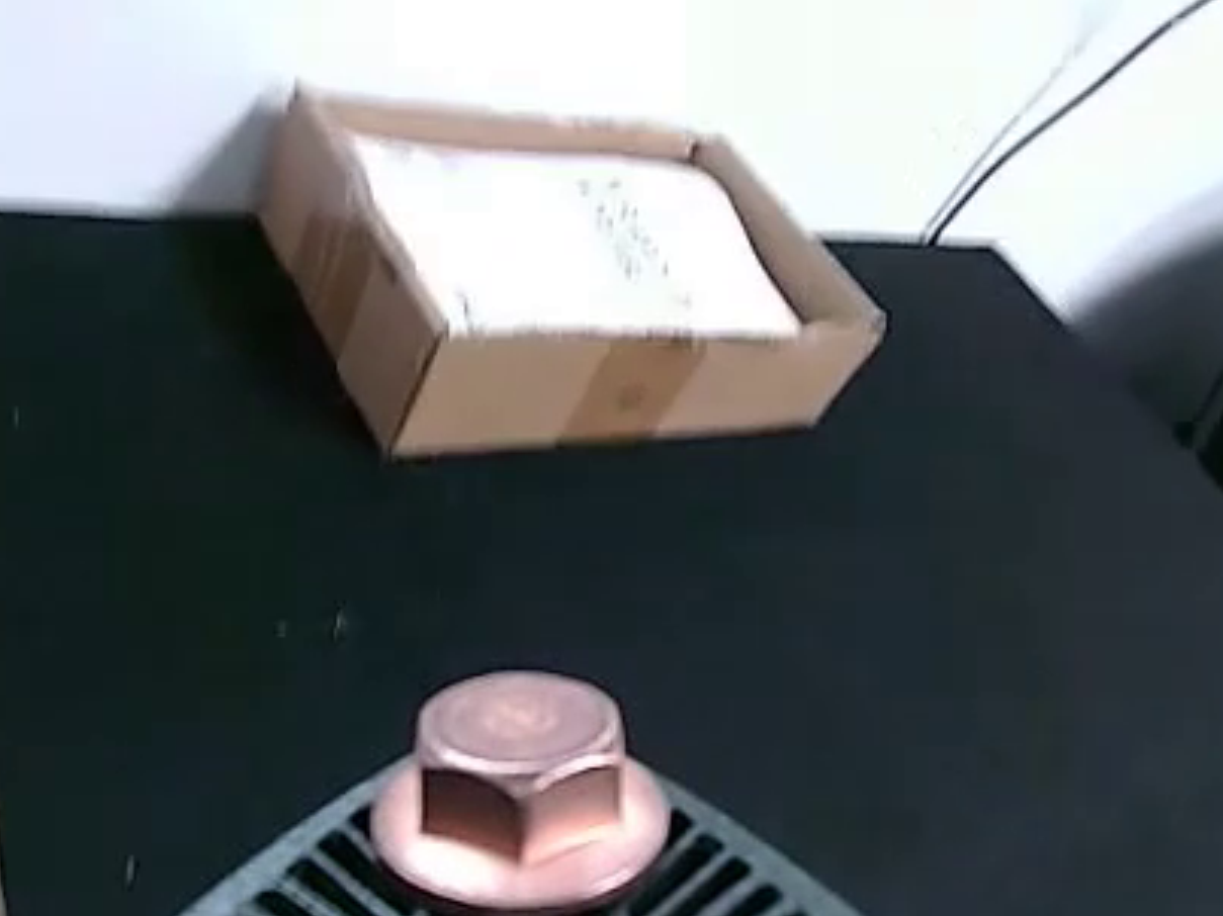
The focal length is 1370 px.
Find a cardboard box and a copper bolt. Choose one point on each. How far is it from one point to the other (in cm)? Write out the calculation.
Cardboard box: at (432, 392), depth: about 40.4 cm
Copper bolt: at (520, 817), depth: about 10.0 cm
Gap across the image: about 9.0 cm
Depth gap = 40.4 - 10.0 = 30.4 cm
Distance = sqrt(gap across the image^2 + depth gap^2) = sqrt(9.0^2 + 30.4^2) = 31.7 cm
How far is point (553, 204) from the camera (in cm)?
48.7
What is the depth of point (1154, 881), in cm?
43.3
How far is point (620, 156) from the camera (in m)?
0.530
